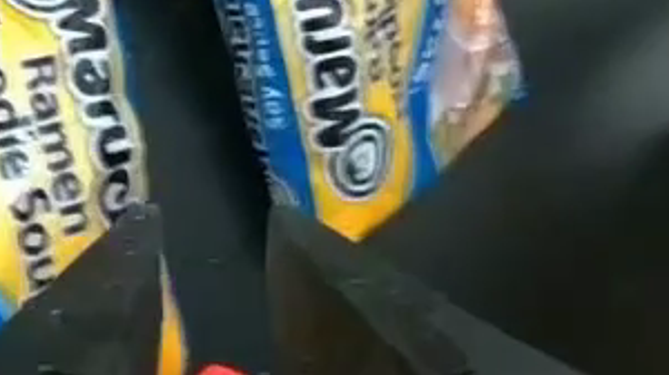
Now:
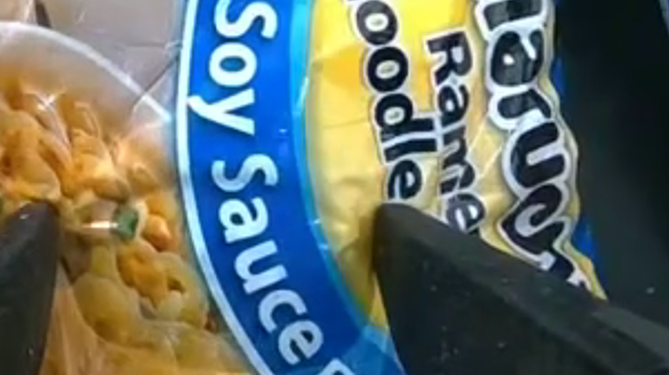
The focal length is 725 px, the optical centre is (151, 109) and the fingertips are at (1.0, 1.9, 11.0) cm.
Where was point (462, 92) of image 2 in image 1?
[52, 98]
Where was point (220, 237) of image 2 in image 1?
out of view
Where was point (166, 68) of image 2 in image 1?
out of view
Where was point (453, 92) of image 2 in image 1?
[44, 97]
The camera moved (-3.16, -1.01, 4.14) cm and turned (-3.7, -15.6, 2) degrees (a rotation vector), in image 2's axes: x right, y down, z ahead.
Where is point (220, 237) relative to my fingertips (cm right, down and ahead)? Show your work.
In image 1: out of view, so can't triangulate
Depth ≈ 9.9 cm
Right of the camera = (x - centre x) × depth / focal length = (220 - 151) × 9.9 / 725 = 0.9 cm
Down from the camera = (y - centre y) × depth / focal length = (237 - 109) × 9.9 / 725 = 1.7 cm
Offset = (right, down, depth) - fingertips = (0.9, 1.7, 9.9) - (1.0, 1.9, 11.0) = (-0.1, -0.2, -1.1) cm
Between the fingers? yes
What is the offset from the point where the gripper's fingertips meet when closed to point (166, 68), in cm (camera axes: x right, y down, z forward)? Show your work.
In image 1: out of view, so can't triangulate
Depth ≈ 9.9 cm
Right of the camera = (x - centre x) × depth / focal length = (166 - 151) × 9.9 / 725 = 0.2 cm
Down from the camera = (y - centre y) × depth / focal length = (68 - 109) × 9.9 / 725 = -0.6 cm
Offset = (right, down, depth) - fingertips = (0.2, -0.6, 9.9) - (1.0, 1.9, 11.0) = (-0.8, -2.5, -1.1) cm
Between the fingers? no
